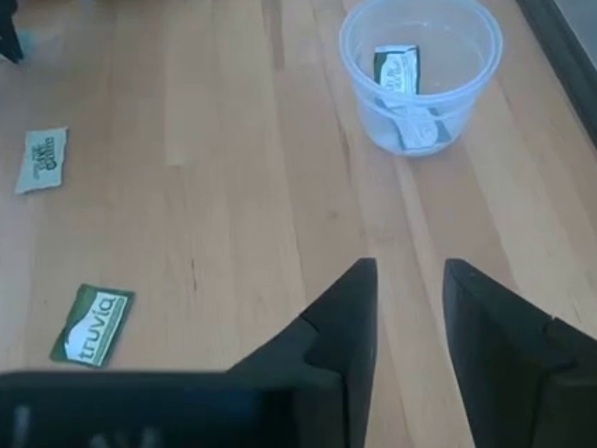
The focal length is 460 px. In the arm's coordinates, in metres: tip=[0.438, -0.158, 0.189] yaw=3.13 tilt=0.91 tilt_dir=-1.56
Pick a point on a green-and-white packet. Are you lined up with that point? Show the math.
Green-and-white packet: at (45, 143)
Spot straight below the gripper: (387, 415)
Error right in the image ≈ -0.278 m
Error up in the image ≈ 0.204 m
Image right, in the arm's axes = (cos(yaw), sin(yaw)) = (cos(3.13), sin(3.13)) = (-1.000, 0.012)
Image up, in the arm's axes = (-sin(yaw), cos(yaw)) = (-0.012, -1.000)
Move = error right * image right + error up * image up = -0.278 * (-1.000, 0.012) + 0.204 * (-0.012, -1.000) = (0.276, -0.207) m
New position = tip + move = (0.438, -0.158) + (0.276, -0.207) = (0.714, -0.365) m
Length of the move = sqrt(0.276^2 + (-0.207)^2) = 0.345 m
Lined up (within 0.02 m)? 0.345 >= 0.02, so no
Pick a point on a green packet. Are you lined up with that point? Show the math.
Green packet: at (86, 341)
Spot straight below the gripper: (387, 415)
Error right in the image ≈ -0.197 m
Error up in the image ≈ 0.043 m
Image right, in the arm's axes = (cos(yaw), sin(yaw)) = (cos(3.13), sin(3.13)) = (-1.000, 0.012)
Image up, in the arm's axes = (-sin(yaw), cos(yaw)) = (-0.012, -1.000)
Move = error right * image right + error up * image up = -0.197 * (-1.000, 0.012) + 0.043 * (-0.012, -1.000) = (0.196, -0.045) m
New position = tip + move = (0.438, -0.158) + (0.196, -0.045) = (0.634, -0.203) m
Length of the move = sqrt(0.196^2 + (-0.045)^2) = 0.201 m
Lined up (within 0.02 m)? 0.201 >= 0.02, so no
